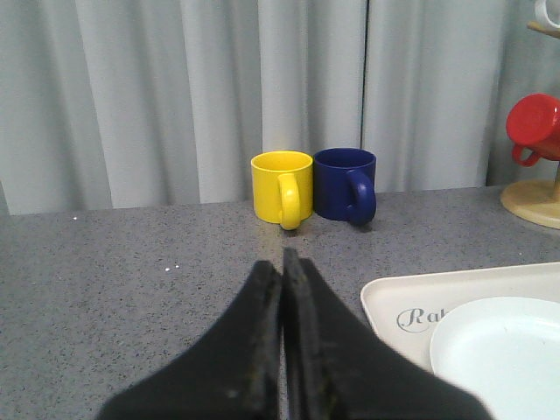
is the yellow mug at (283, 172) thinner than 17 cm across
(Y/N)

Y.

